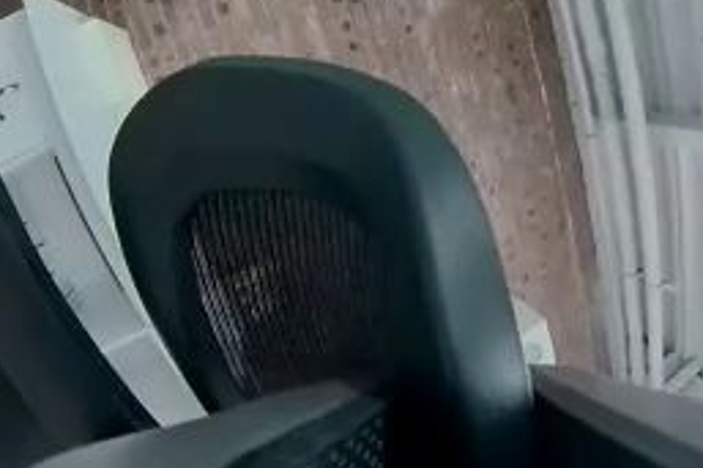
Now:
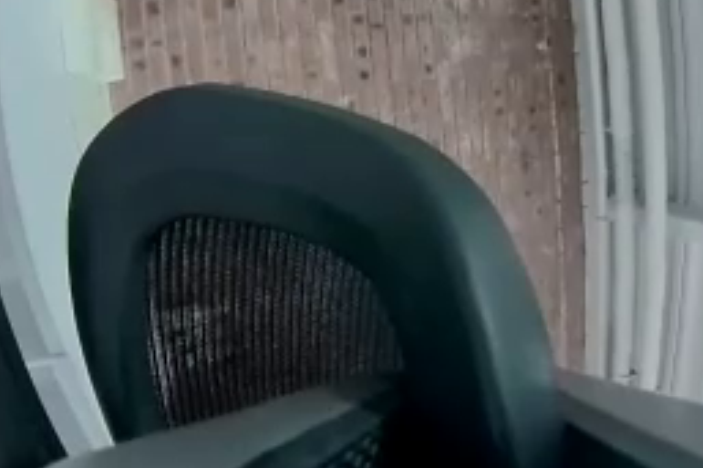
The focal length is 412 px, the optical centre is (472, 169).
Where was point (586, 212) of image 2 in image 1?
[577, 131]
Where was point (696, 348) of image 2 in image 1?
[696, 244]
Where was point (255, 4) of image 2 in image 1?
[245, 5]
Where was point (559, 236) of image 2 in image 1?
[555, 157]
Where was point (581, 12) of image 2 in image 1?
out of view
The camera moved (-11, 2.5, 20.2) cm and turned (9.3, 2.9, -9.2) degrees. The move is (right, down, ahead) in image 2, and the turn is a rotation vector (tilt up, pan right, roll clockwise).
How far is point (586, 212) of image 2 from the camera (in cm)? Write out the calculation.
Same point in image 1: (577, 131)
Lens distortion: small
Without the rotation = (577, 131) rotated by (-9.3, -2.9, 9.2) degrees = (555, 213)
Parallax in x = 555 - 586 = -31 px
Pixels from centre = 555 - 472 = 83 px
Depth = (focal length × move right - pixels from centre × move ahead) / parallax = (412 × (-11) - 83 × 20.2) / (-31) = (-4532 - 1676.6) / (-31) = -6208.6 / (-31) = 200.3 cm
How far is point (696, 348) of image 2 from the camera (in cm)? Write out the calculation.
Same point in image 1: (696, 244)
Lens distortion: too large to triangulate
Depth ≈ 194.3 cm
